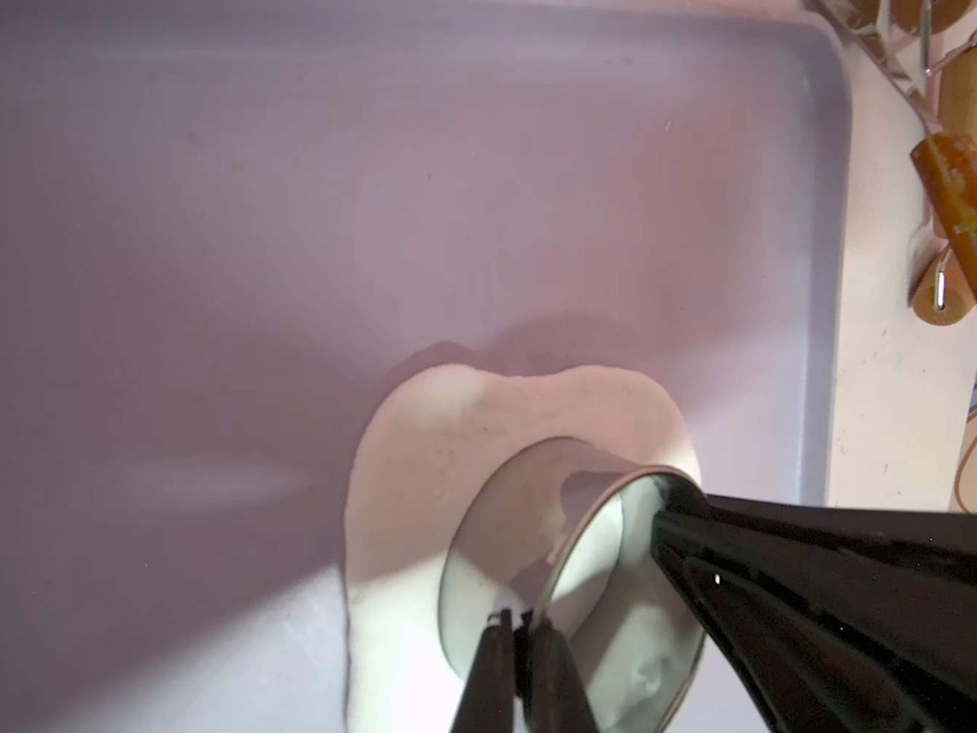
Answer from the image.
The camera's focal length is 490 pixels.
Prompt: Which way, up or down in its own camera frame, should the end effector shift to point directly at the dough near 420,464? Answer in JSON.
Response: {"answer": "up"}

Prompt: Fingertips to the tray near 115,249: how far? I need it in millimetres. Answer in JSON.
Response: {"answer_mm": 94}

Prompt: To get my fingers lined up with the dough near 420,464, which way and how far do I move sideways? I need it in millimetres. Answer in JSON. Count right as positive.
Response: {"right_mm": -22}

